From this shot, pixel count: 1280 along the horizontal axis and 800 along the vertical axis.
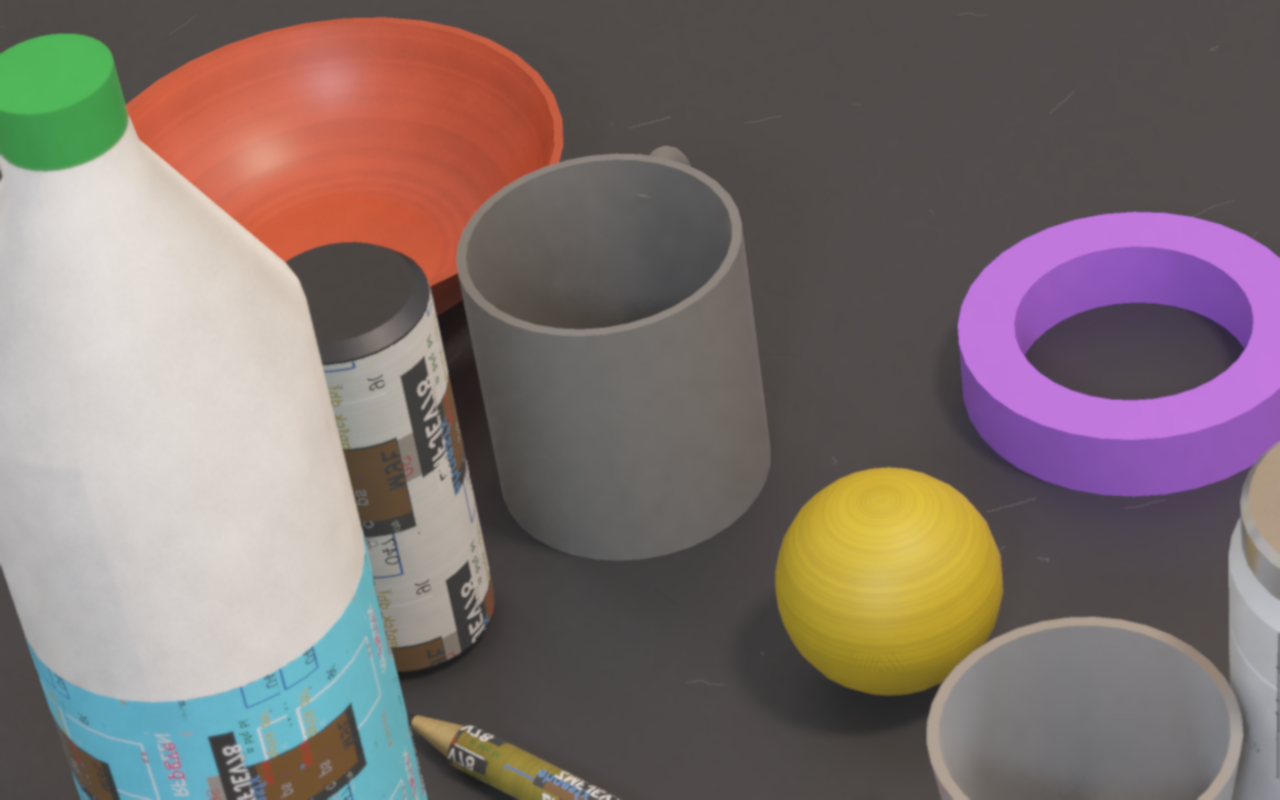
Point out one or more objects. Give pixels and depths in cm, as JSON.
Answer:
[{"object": "can", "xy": [400, 447], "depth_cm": 96.5}, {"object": "ball", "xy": [888, 581], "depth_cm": 95.1}]

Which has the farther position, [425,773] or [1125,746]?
[425,773]

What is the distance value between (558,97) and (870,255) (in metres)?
0.156

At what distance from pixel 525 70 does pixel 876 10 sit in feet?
0.516

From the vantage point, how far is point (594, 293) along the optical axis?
1.090 meters

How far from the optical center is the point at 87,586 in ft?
2.585

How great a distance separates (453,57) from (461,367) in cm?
13.1

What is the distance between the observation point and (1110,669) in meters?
0.884

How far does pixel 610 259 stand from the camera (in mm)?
1082

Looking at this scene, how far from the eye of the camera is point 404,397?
0.956m

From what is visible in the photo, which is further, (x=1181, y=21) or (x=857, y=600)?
(x=1181, y=21)

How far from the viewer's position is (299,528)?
0.799 metres

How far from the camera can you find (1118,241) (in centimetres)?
110.4

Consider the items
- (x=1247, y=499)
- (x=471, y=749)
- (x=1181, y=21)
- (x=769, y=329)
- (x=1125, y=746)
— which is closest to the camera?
(x=1247, y=499)

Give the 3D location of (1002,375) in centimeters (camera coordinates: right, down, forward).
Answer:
(11.5, -0.8, 106.1)

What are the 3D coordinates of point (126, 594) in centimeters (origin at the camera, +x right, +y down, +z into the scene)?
(-12.1, 4.6, 78.7)

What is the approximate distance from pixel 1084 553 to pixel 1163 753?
0.487ft

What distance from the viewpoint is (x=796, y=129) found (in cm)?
121.0
